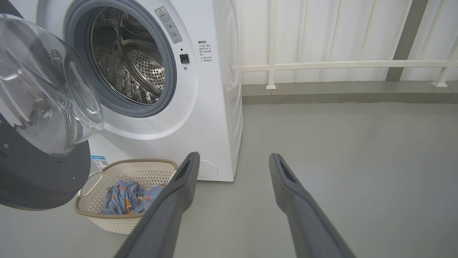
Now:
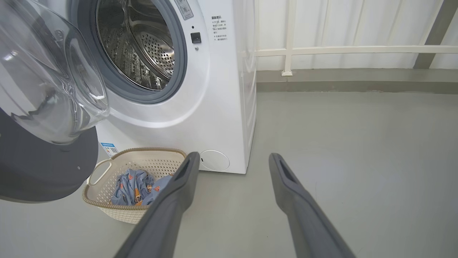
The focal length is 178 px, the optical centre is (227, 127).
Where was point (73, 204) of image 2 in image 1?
[62, 217]
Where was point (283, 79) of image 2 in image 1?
[267, 92]
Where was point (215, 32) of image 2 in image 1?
[202, 54]
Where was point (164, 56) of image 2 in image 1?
[154, 72]
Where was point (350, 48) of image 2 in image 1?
[327, 64]
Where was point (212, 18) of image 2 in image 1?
[199, 42]
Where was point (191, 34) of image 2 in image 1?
[180, 55]
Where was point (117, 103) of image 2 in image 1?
[109, 116]
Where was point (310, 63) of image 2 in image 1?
[292, 77]
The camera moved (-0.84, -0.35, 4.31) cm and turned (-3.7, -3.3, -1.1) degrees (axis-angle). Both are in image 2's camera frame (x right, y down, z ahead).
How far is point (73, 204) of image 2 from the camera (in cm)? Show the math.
Match in image 1: (62, 217)
Lens distortion: too large to triangulate
Depth ≈ 62.4 cm
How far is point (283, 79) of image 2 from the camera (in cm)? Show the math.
Match in image 1: (267, 92)
Lens distortion: small
With the camera's turn undone = (267, 92) rotated by (3.7, 3.3, 1.1) degrees = (279, 80)
Parallax in x = 279 − 283 = -4 px, too small to triangulate
Depth ≈ 116.8 cm
